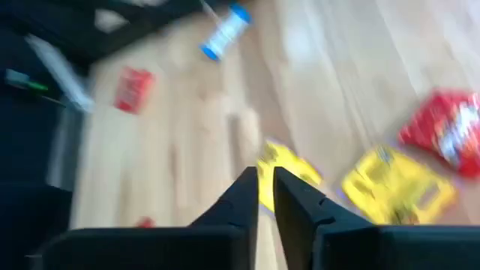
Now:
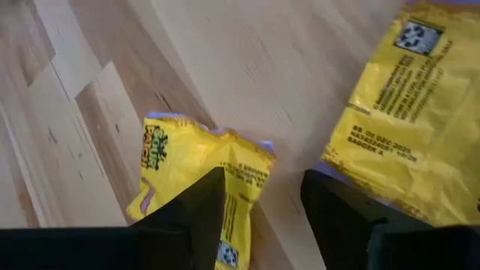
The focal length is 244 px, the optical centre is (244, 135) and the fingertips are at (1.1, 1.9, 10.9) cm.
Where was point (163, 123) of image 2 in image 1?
[276, 147]
